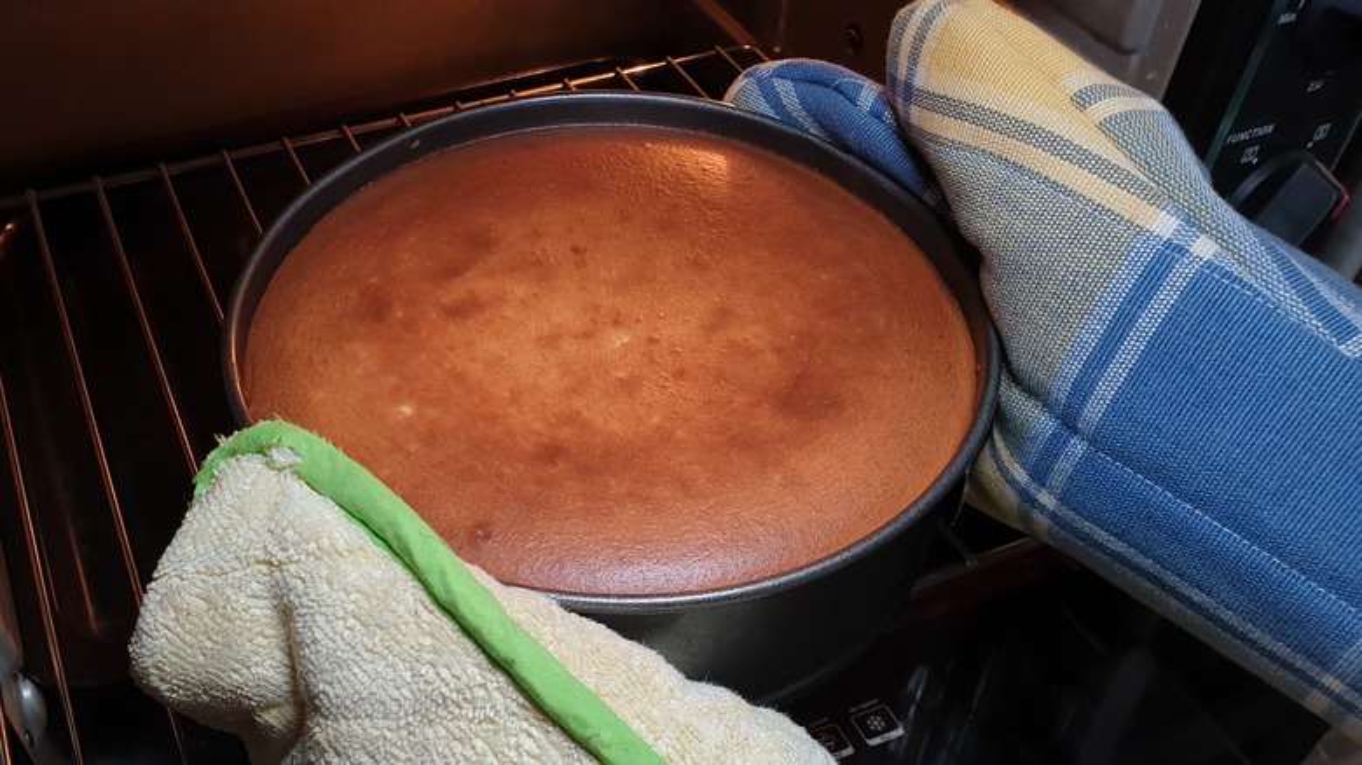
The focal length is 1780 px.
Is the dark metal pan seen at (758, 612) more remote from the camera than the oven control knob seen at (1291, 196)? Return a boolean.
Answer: False
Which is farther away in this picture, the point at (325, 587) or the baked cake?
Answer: The baked cake.
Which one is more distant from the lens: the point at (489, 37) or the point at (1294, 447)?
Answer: The point at (489, 37).
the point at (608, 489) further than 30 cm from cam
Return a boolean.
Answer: True
